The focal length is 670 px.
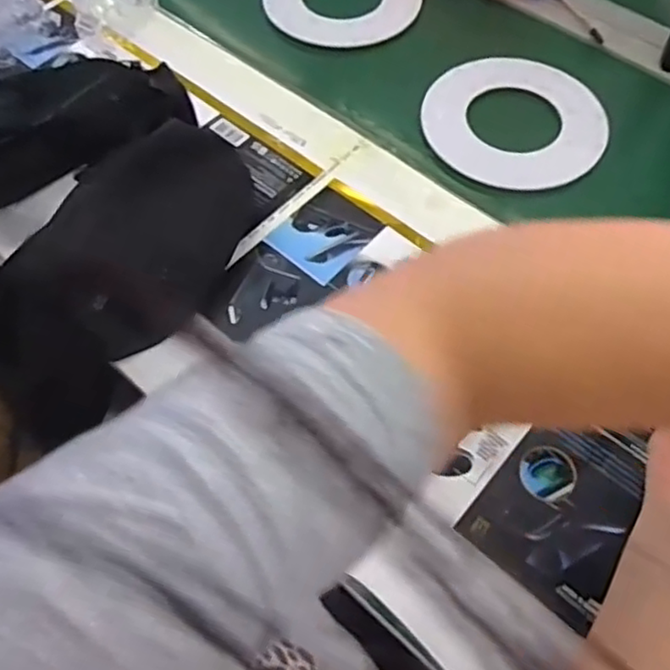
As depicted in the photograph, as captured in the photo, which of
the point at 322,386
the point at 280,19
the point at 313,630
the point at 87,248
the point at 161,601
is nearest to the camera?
the point at 161,601

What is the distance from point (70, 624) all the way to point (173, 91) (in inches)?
23.56

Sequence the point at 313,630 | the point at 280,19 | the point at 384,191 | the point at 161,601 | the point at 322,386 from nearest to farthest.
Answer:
1. the point at 161,601
2. the point at 322,386
3. the point at 313,630
4. the point at 384,191
5. the point at 280,19

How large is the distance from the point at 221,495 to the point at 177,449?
0.066 ft

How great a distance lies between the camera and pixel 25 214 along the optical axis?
674mm

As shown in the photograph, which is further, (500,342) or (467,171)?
(467,171)

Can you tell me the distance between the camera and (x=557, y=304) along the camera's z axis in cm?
24.2

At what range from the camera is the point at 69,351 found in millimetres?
556

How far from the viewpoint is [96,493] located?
19.8 centimetres

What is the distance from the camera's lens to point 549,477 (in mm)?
514

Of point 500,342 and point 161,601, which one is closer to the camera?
point 161,601

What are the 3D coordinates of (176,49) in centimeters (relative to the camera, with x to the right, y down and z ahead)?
(-18.4, -33.2, 76.1)

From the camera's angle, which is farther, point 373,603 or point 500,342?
point 373,603

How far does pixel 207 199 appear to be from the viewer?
2.020 feet

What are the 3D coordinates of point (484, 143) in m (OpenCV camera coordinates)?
(0.160, -0.205, 0.694)

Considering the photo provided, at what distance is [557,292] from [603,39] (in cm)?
64.5

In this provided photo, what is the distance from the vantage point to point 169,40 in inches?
30.03

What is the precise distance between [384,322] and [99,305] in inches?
14.88

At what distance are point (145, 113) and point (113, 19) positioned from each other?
0.614 feet

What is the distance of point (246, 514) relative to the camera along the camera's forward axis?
20.8 cm

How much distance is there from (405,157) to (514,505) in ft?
1.18

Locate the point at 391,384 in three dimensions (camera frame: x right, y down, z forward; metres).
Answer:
(0.020, 0.017, 0.237)

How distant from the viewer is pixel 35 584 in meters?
0.18
